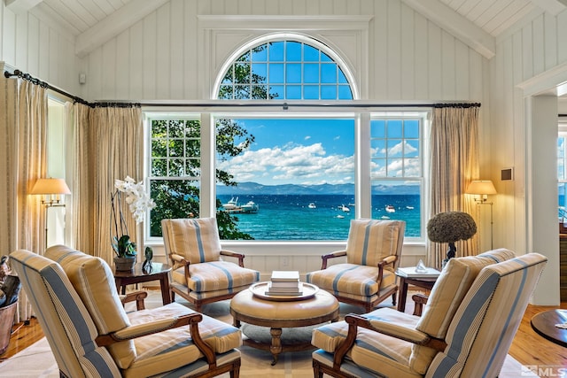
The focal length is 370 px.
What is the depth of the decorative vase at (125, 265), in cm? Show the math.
Opposite edges: (113, 262), (135, 262)
Actual span ≈ 20.1 cm
Span in pixels = 135 - 113 = 22 px
Depth = focal length * actual span / span in pixels = 370 * 20.1 / 22 = 338.0 cm
